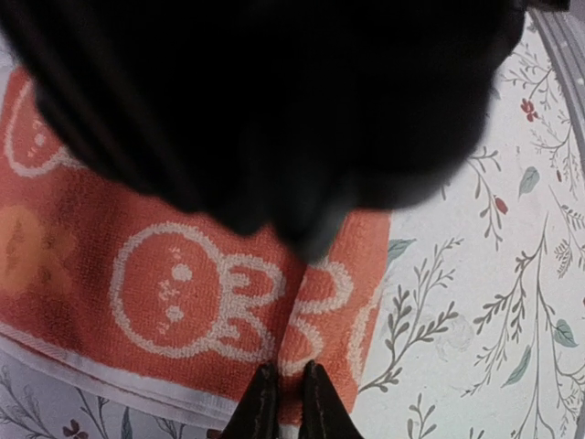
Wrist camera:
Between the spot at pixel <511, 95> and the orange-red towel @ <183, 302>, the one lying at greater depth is the spot at pixel <511, 95>.
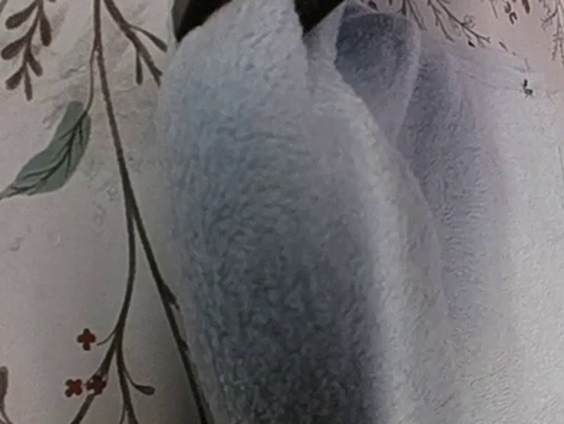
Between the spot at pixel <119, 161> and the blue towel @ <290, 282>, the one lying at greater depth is the spot at pixel <119, 161>.
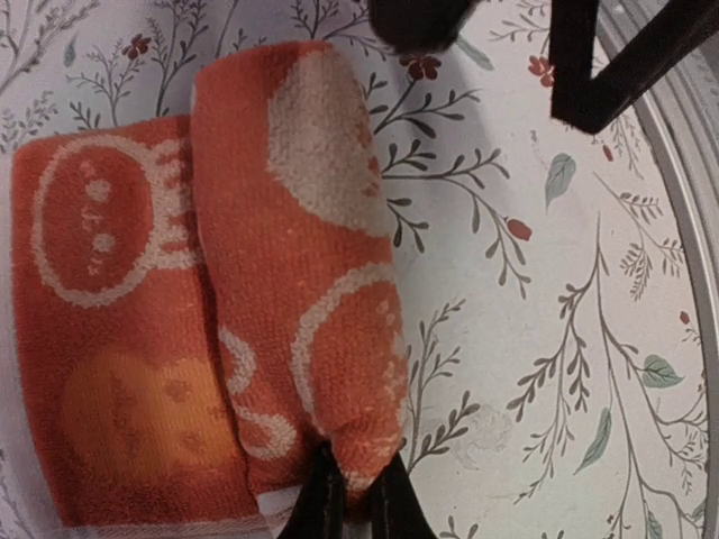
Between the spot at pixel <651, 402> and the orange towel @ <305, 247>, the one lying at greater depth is the spot at pixel <651, 402>.
